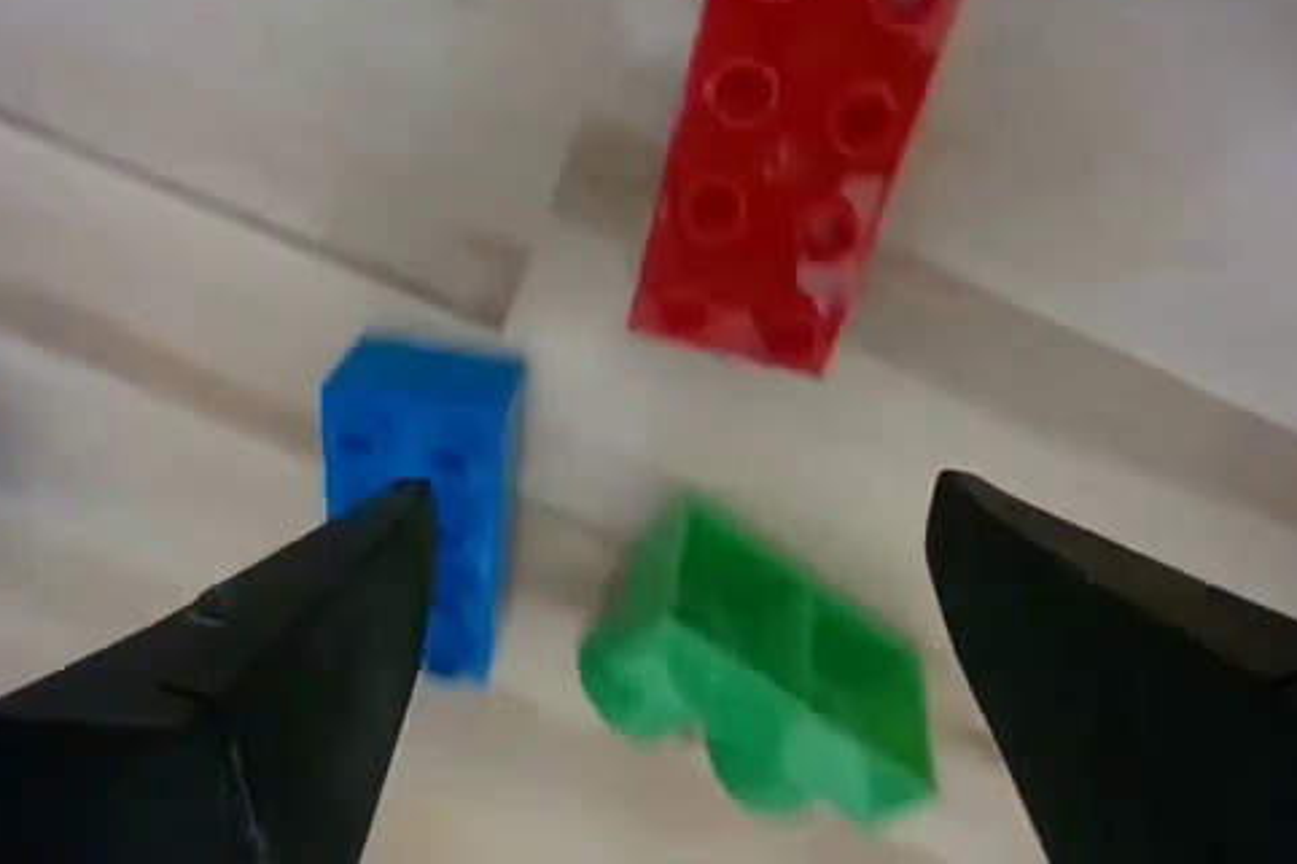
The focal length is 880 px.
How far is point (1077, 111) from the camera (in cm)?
13.2
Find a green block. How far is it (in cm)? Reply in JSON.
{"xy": [768, 663], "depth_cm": 15.4}
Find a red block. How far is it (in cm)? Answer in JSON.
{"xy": [800, 138], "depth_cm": 11.6}
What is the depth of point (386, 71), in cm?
14.3
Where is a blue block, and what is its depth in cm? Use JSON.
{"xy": [469, 448], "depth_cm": 15.0}
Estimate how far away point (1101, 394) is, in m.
0.15
